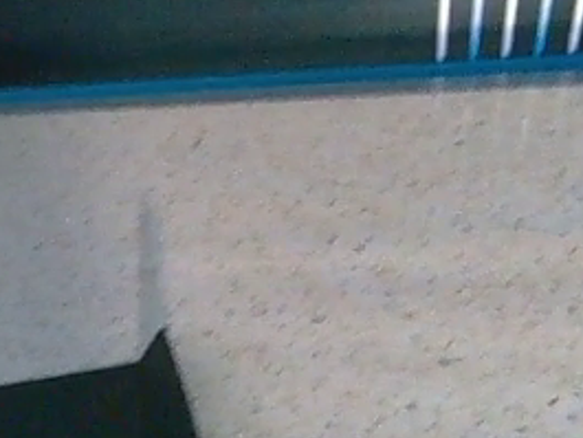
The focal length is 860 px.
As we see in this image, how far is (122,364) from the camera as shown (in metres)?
0.387

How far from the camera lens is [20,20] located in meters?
0.527

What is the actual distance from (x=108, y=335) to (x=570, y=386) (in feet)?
0.657

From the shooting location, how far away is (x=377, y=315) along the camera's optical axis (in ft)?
1.311

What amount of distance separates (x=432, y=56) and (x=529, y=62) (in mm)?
55

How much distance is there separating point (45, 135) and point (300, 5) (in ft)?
0.558

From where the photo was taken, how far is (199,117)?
1.666ft

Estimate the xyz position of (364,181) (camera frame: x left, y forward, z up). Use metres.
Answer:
(-0.036, 0.461, 0.019)

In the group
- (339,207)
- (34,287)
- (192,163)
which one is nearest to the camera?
(34,287)

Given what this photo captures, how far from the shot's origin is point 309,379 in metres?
0.377

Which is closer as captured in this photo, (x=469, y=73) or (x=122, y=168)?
(x=122, y=168)

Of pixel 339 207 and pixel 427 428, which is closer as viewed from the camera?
pixel 427 428

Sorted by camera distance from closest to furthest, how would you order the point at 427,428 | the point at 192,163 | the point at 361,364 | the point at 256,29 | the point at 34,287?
the point at 427,428 → the point at 361,364 → the point at 34,287 → the point at 192,163 → the point at 256,29

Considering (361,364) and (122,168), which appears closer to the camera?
(361,364)

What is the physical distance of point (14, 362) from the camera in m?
0.389

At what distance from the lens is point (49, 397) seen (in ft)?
1.227

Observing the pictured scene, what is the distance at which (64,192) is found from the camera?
1.542 ft

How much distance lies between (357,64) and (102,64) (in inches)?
6.35

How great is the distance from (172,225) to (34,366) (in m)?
0.105

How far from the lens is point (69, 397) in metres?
0.374

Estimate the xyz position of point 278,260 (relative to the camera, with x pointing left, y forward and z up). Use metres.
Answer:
(0.008, 0.425, -0.021)

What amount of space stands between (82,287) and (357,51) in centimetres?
23.1

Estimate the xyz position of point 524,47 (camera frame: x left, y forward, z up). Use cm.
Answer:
(-13.5, 53.9, 10.1)
